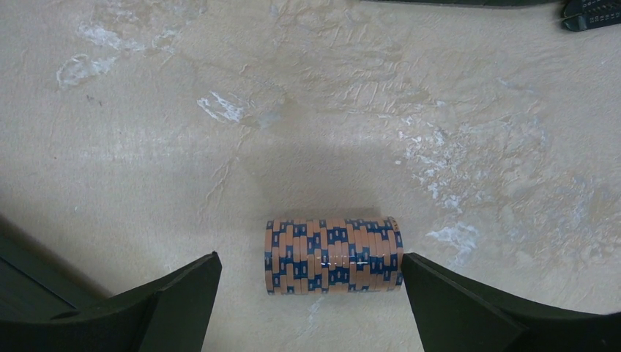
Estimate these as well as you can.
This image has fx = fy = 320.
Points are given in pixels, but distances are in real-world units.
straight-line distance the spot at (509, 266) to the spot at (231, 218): 18 cm
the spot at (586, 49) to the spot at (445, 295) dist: 18 cm
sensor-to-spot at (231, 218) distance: 19 cm
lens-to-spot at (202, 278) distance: 12 cm
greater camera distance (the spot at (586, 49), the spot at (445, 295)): the spot at (586, 49)
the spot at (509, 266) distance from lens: 20 cm
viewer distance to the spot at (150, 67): 17 cm
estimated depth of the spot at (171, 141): 18 cm
